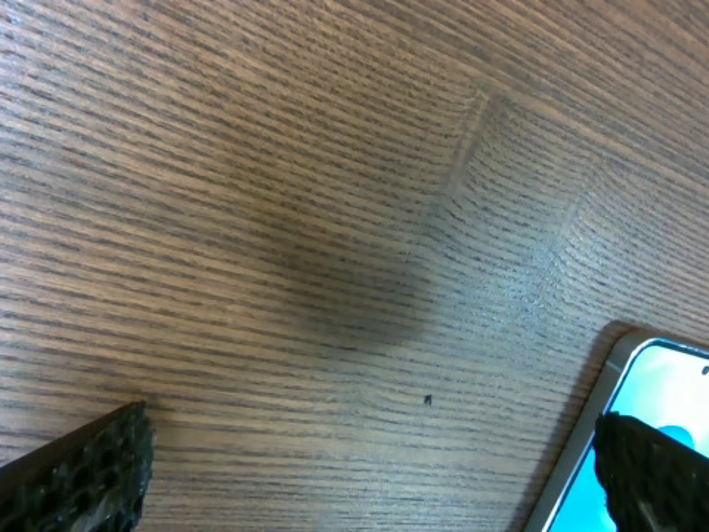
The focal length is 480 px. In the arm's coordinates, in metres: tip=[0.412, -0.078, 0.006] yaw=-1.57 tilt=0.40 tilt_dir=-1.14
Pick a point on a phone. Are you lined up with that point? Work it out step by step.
Phone: at (669, 383)
Going straight down, the gripper lands at: (348, 385)
Offset right in the image ≈ 0.101 m
Offset up in the image ≈ -0.016 m
Image right, in the arm's axes = (cos(yaw), sin(yaw)) = (cos(-1.57), sin(-1.57)) = (0.001, -1.000)
Image up, in the arm's axes = (-sin(yaw), cos(yaw)) = (1.000, 0.001)
Move = offset right × image right + offset up × image up = 0.101 × (0.001, -1.000) + (-0.016) × (1.000, 0.001) = (-0.016, -0.101) m
New position = tip + move = (0.412, -0.078) + (-0.016, -0.101) = (0.396, -0.179) m
Length of the move = √((-0.016)² + (-0.101)²) = 0.102 m
Lined up (within 0.02 m)? 0.102 ≥ 0.02, so no
